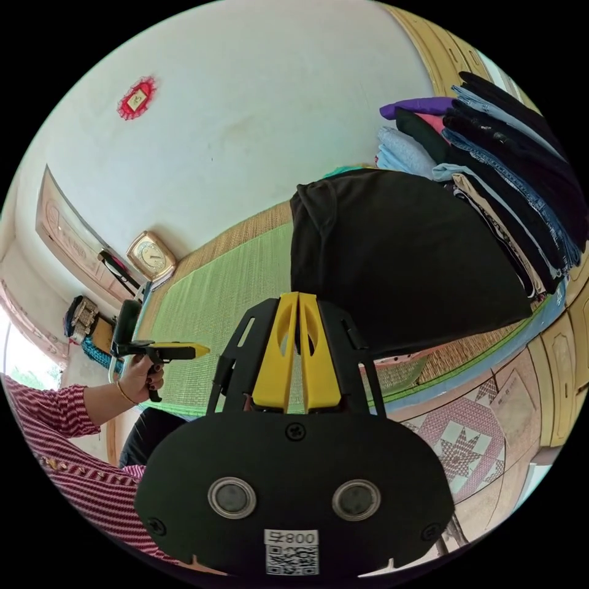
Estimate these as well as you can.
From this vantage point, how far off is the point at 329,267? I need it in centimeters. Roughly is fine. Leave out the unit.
24
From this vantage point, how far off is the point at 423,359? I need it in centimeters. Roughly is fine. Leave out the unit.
32
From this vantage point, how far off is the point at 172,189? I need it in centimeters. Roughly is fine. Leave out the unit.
80
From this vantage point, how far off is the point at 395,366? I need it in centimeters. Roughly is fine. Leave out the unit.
33
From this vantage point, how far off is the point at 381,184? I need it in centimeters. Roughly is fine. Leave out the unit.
30
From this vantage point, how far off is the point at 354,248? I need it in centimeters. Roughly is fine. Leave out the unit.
23
